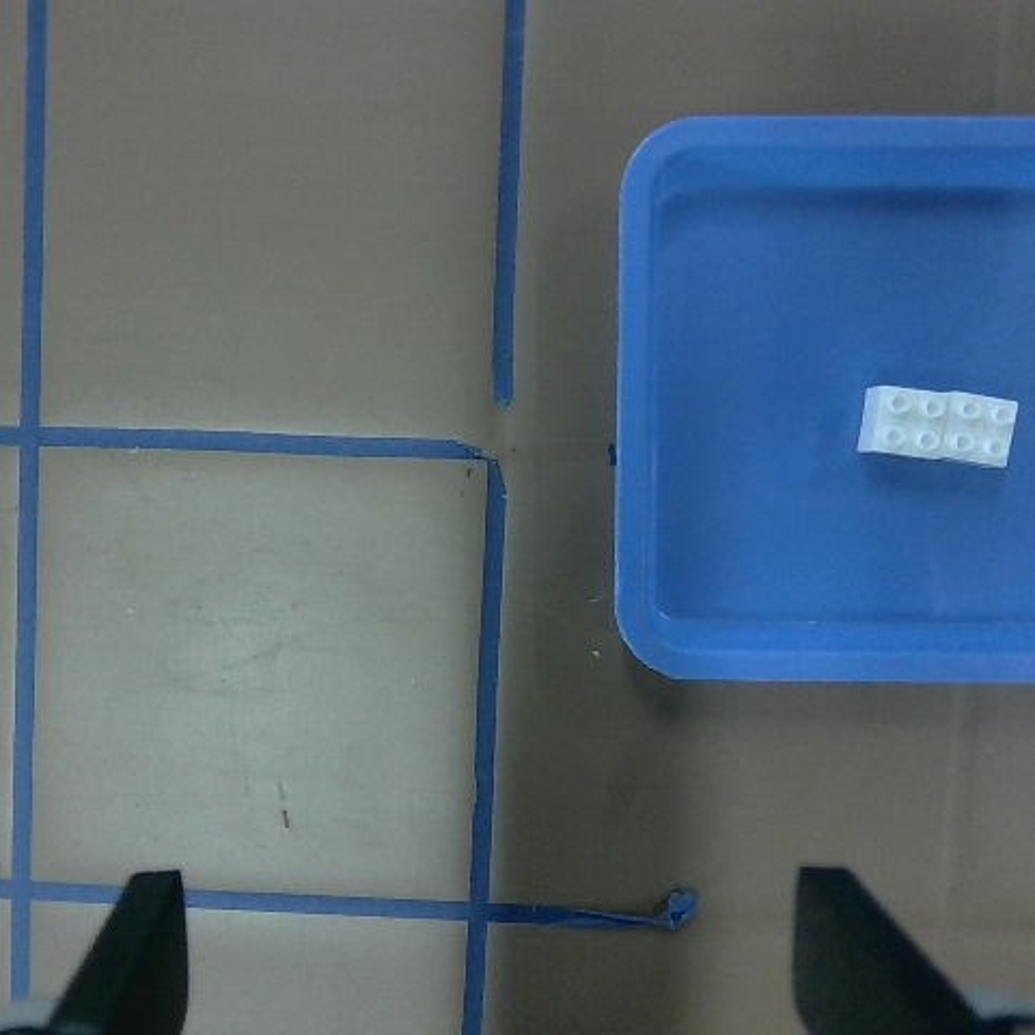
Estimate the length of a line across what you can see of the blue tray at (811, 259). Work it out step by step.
True size: about 26.2 cm
Edges: (859, 119), (859, 678)
Size in the image = 678 - 119 = 559 px
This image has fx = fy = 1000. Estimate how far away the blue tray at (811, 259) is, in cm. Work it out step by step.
Depth = focal length * true size / size in the image = 1000 * 26.2 / 559 = 46.9 cm
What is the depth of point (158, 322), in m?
0.512
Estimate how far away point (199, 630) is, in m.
0.520
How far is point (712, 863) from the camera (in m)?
0.518
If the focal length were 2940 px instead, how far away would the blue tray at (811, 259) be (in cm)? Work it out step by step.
Depth = focal length * true size / size in the image = 2940 * 26.2 / 559 = 137.8 cm
